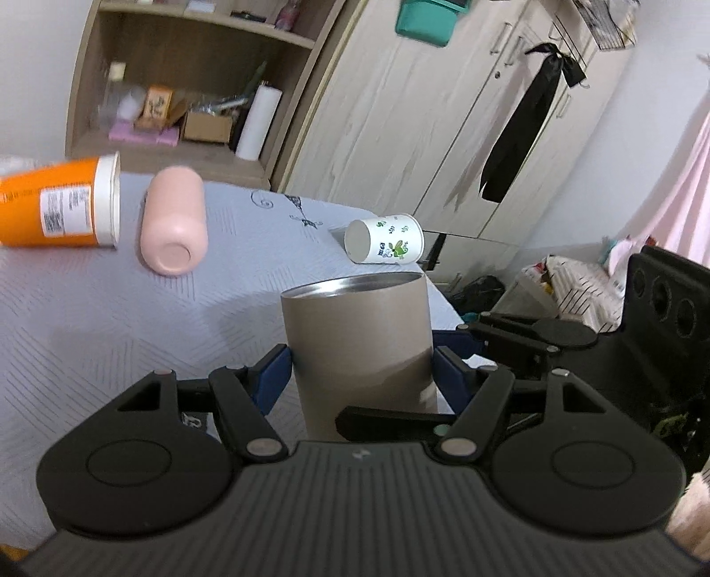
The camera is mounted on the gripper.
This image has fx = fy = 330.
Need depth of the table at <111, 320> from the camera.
around 19.3 centimetres
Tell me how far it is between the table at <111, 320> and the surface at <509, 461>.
around 25.5 centimetres
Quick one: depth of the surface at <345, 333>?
around 12.1 centimetres
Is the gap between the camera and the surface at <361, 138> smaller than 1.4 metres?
yes
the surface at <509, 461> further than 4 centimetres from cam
yes
